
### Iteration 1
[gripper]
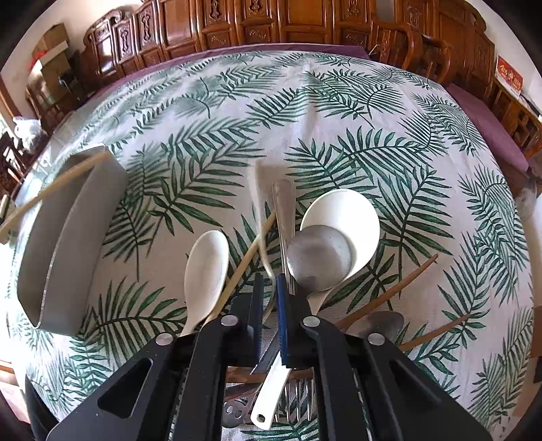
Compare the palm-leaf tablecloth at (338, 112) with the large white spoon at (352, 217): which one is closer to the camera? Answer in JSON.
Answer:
{"value": "large white spoon"}
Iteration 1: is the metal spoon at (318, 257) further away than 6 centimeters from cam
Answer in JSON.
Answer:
{"value": true}
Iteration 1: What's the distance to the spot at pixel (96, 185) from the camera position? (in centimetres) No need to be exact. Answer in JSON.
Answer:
{"value_cm": 15}

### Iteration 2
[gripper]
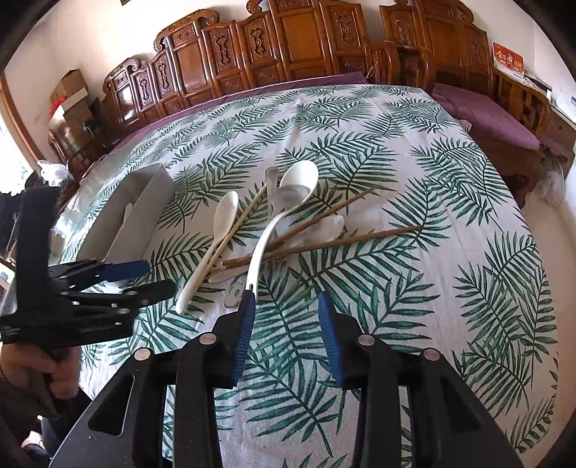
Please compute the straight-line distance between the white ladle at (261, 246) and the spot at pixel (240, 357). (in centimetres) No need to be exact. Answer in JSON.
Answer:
{"value_cm": 14}
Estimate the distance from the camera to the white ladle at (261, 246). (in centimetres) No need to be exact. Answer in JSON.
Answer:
{"value_cm": 20}
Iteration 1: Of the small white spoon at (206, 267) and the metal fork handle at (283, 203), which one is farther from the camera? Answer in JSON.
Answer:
{"value": "metal fork handle"}
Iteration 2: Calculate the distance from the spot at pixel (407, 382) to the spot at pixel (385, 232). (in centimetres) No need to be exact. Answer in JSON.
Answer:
{"value_cm": 17}
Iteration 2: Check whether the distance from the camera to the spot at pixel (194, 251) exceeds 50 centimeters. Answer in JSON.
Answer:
{"value": false}
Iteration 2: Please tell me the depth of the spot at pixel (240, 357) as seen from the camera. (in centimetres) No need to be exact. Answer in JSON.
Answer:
{"value_cm": 7}
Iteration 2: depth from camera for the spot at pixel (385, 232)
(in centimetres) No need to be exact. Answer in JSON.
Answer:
{"value_cm": 21}
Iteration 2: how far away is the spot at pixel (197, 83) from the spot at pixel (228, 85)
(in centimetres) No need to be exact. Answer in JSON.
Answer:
{"value_cm": 23}
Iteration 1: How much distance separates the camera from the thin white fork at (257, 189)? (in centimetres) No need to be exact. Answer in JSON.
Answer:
{"value_cm": 18}
